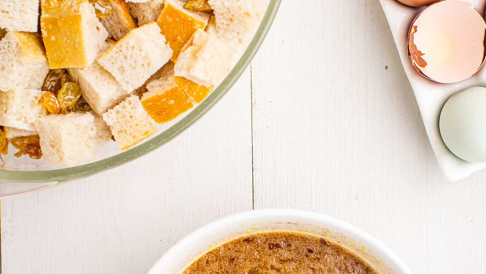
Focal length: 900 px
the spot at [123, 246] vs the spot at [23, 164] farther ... the spot at [123, 246]
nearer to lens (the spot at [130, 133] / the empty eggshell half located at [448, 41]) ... the spot at [130, 133]
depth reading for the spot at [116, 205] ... 52.0 centimeters
